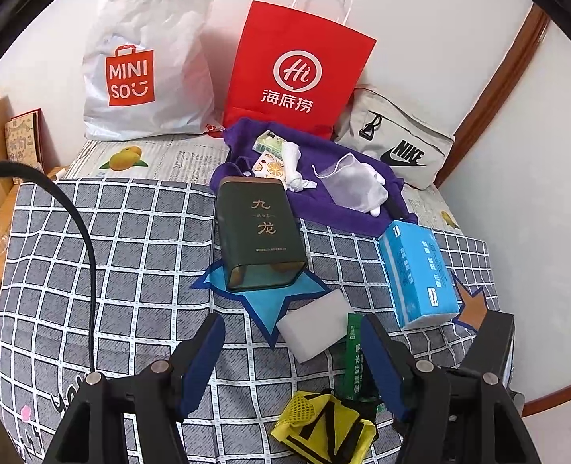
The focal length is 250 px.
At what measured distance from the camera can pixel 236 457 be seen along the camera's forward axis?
148 millimetres

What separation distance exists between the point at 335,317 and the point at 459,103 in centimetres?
78.2

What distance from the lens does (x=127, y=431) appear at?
131 mm

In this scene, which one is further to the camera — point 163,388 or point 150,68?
point 150,68

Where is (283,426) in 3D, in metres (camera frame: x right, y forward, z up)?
(-0.003, 0.165, -0.169)

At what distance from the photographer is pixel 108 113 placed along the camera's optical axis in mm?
294

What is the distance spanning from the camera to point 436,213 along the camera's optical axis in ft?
1.76

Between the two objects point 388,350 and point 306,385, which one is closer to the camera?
point 388,350

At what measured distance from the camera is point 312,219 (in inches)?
14.19

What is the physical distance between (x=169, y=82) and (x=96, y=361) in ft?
1.21

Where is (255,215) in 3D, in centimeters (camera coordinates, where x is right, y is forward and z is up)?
(-3.2, 25.6, 1.8)

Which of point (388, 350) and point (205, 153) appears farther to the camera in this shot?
point (205, 153)

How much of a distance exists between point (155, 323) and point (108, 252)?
0.11 meters

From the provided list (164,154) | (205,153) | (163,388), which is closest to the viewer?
(163,388)

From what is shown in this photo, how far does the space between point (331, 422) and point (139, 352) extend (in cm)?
20.2

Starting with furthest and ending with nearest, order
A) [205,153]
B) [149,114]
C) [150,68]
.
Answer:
[205,153] > [149,114] > [150,68]

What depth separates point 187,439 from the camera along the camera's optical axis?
0.15 metres

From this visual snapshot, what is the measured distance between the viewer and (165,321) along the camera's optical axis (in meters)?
0.21

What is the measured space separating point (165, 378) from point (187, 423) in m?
0.16

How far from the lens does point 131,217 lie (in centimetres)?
26.6

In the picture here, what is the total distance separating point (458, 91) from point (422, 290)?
672 millimetres

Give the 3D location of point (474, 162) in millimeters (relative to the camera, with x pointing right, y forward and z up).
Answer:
(628, 619, 254)

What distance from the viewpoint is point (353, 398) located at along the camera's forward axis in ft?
0.69
